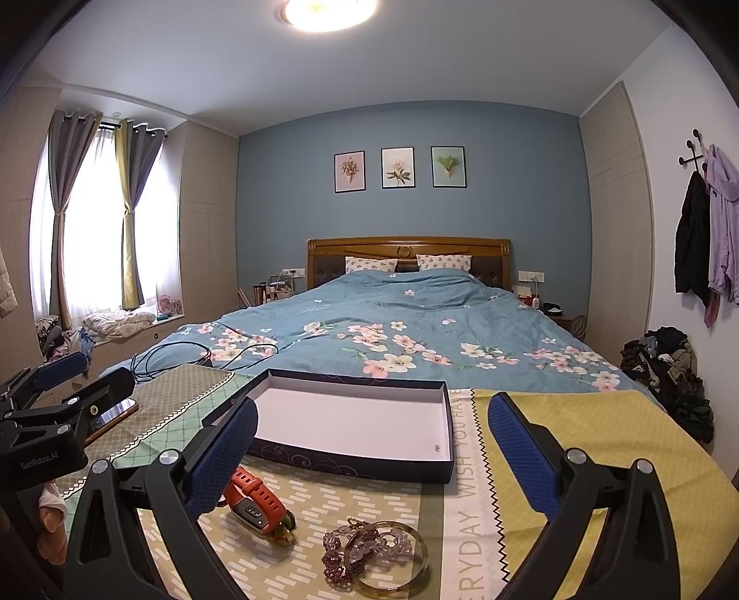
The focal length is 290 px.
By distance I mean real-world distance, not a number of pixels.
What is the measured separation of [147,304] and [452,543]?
114.36 inches

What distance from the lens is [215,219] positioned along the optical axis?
96.30 inches

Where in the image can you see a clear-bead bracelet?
[365,545]

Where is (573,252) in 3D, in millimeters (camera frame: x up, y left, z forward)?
(599, -1807, 2017)

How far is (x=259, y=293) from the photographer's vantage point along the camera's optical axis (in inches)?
99.97

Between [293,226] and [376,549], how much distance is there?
2.781 meters

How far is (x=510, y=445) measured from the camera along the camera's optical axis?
0.284 feet

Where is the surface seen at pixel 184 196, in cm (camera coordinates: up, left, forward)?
(111.8, 169.2, 199.7)

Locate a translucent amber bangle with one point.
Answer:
(407, 577)

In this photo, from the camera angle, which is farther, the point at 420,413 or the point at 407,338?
the point at 407,338

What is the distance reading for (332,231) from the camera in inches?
99.63

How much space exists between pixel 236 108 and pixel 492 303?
8.922ft

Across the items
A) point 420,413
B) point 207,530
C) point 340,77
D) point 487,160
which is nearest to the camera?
point 207,530

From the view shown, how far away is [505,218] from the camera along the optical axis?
212.6 centimetres

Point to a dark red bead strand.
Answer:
(340, 568)

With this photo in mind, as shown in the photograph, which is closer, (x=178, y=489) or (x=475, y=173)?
(x=178, y=489)

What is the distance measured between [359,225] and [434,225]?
2.197 ft

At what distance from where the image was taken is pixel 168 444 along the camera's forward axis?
0.893 feet

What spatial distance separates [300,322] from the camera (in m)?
1.172

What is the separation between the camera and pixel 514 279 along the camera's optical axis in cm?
221.7
